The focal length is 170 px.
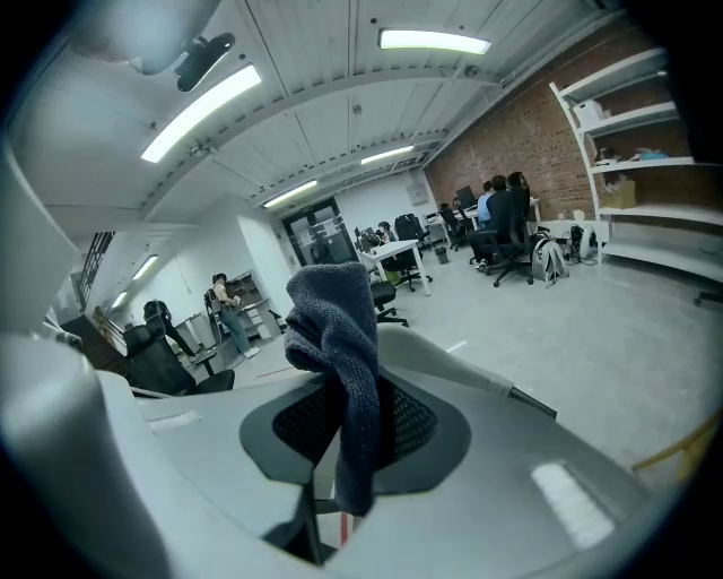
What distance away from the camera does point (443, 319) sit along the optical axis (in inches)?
61.82

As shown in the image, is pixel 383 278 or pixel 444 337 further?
pixel 383 278

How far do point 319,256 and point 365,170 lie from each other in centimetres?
358.9

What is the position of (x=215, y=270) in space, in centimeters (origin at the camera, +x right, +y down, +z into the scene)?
(-279.2, -25.4, 277.2)

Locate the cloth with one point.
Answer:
(340,340)

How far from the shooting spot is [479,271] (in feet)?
7.05

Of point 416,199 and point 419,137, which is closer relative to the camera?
point 419,137

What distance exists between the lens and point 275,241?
407.1 cm

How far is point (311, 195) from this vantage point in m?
4.43

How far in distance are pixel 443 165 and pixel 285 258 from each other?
496.4 cm

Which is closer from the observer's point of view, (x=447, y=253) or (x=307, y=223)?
(x=447, y=253)

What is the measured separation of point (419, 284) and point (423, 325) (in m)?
1.15

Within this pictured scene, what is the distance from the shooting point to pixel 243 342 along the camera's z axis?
95.69 inches

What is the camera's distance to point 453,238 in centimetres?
375.3

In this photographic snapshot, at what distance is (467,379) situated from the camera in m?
0.31

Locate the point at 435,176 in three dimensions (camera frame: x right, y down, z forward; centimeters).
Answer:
(226.4, -312.5, 427.9)

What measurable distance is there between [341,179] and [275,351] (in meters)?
4.10

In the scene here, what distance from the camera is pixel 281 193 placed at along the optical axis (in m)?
3.03
